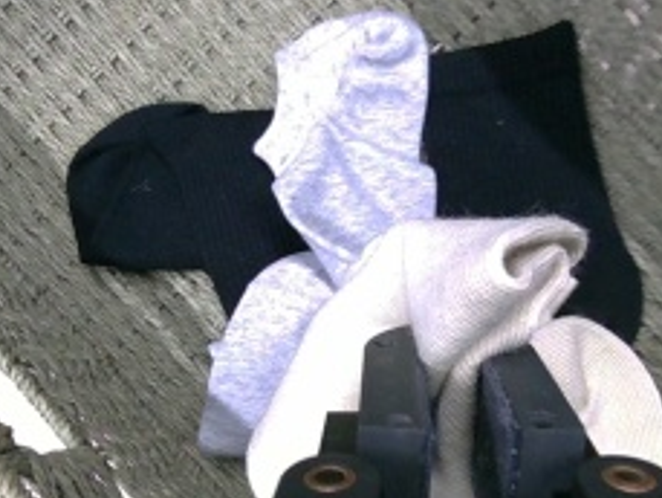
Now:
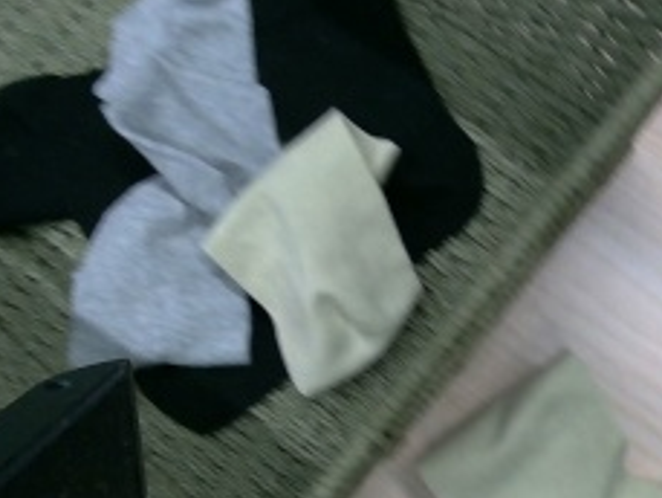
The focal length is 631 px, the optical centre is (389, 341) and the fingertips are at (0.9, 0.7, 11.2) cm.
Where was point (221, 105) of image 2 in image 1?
[386, 185]
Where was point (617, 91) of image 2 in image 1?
out of view
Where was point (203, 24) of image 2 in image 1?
[378, 87]
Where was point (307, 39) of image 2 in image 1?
[483, 116]
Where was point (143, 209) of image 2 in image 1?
[294, 297]
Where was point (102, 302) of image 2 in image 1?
[239, 386]
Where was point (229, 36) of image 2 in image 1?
[402, 102]
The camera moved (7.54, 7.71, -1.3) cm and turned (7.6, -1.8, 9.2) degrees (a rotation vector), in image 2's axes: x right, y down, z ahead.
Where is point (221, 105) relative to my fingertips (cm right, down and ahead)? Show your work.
Match in image 1: (386, 185)
Lens distortion: small
Without the rotation = (386, 185) rotated by (-7.6, 1.8, -9.2) degrees = (388, 272)
Disparity in x = 388 - 221 = 167 px
Pixels from centre = 388 - 389 = -1 px
Depth = (focal length · move right - pixels from centre · move ahead) / disparity = (631 · 7.54 - (-1) · (-1.3)) / 167 = (4757.74 - 1.3) / 167 = 4756.44 / 167 = 28.5 cm
Right of the camera = (x - centre x) · depth / focal length = (221 - 389) · 28.5 / 631 = -7.6 cm
Down from the camera = (y - centre y) · depth / focal length = (105 - 341) · 28.5 / 631 = -10.7 cm
Offset = (right, down, depth) - fingertips = (-7.6, -10.7, 28.5) - (0.9, 0.7, 11.2) = (-8.5, -11.4, 17.3) cm
Would closing now pinch that exact spot? no
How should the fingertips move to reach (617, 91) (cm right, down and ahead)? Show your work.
Match in image 1: out of view, so can't triangulate
Depth by eye ≈ 25.8 cm
Right of the camera = (x - centre x) · depth / focal length = (617 - 389) · 25.8 / 631 = 9.3 cm
Down from the camera = (y - centre y) · depth / focal length = (91 - 341) · 25.8 / 631 = -10.2 cm
Offset = (right, down, depth) - fingertips = (9.3, -10.2, 25.8) - (0.9, 0.7, 11.2) = (8.4, -10.9, 14.6) cm
Would closing now pinch that exact spot? no
